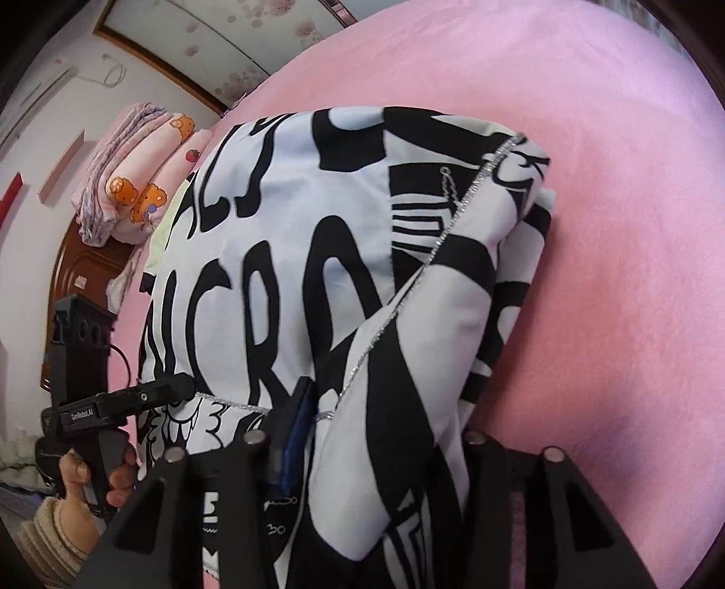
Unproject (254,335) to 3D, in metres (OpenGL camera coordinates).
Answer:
(-0.056, -0.013, -0.137)

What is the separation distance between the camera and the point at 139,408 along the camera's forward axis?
14.8 cm

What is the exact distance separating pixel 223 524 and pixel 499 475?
66mm

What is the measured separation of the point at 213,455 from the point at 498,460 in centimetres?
8.3

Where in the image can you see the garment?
(290, 254)

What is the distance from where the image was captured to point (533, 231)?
91 mm

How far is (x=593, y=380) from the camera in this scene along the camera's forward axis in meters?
0.076

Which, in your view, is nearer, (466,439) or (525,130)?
(466,439)

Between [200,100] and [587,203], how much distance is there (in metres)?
2.794

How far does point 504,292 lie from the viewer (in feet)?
0.299

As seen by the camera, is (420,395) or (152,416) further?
(152,416)

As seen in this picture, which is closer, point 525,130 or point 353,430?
point 353,430

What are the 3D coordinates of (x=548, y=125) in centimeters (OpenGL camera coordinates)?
(11.8, 11.7, -11.5)

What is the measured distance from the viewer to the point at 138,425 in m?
0.156

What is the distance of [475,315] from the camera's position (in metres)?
0.067

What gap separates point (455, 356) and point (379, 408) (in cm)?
2.3

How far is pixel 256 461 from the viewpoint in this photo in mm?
68

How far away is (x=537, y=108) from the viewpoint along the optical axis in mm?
122
